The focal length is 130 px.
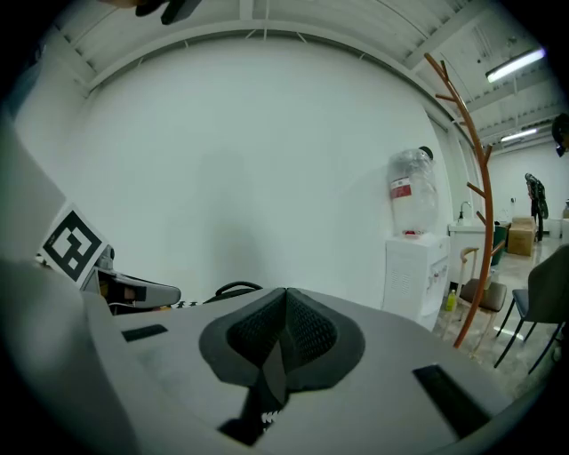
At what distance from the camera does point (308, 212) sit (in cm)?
65.4

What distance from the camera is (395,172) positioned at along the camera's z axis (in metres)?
0.67

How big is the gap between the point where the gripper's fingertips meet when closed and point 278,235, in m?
0.52

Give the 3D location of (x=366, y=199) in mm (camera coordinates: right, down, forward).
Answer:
(474, -140, 711)

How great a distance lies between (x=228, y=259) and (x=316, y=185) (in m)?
0.56

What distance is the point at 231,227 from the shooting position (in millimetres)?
595

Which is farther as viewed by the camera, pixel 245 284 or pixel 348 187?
pixel 348 187

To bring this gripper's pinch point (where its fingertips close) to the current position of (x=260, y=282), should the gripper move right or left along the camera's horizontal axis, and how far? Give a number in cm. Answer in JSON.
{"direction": "left", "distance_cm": 11.5}

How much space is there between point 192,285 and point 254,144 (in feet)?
2.55

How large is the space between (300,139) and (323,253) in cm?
61.5

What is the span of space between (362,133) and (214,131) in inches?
35.66

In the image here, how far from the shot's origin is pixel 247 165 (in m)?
0.61

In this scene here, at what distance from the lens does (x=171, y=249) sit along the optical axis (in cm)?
54.1

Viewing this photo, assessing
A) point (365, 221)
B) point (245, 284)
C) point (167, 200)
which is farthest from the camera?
point (365, 221)

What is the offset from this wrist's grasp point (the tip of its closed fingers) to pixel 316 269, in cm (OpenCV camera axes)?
(16.2, 18.1, 54.6)

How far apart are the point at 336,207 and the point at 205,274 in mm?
736

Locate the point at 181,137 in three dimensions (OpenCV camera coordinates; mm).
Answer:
(-569, -475, 556)

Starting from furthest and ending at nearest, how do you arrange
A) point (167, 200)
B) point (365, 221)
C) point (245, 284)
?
1. point (365, 221)
2. point (167, 200)
3. point (245, 284)

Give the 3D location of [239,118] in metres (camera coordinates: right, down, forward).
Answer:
(-0.251, -0.576, 0.609)

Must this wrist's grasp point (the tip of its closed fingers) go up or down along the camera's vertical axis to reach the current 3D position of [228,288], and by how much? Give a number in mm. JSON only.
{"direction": "down", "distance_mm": 157}

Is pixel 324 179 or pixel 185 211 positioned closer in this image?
pixel 185 211

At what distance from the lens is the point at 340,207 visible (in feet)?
2.24

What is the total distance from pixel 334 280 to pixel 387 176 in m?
0.75

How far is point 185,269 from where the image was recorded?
552 millimetres

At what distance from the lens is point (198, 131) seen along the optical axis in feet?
1.88

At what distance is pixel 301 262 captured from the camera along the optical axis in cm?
64.3

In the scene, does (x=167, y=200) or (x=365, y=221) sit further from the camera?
(x=365, y=221)
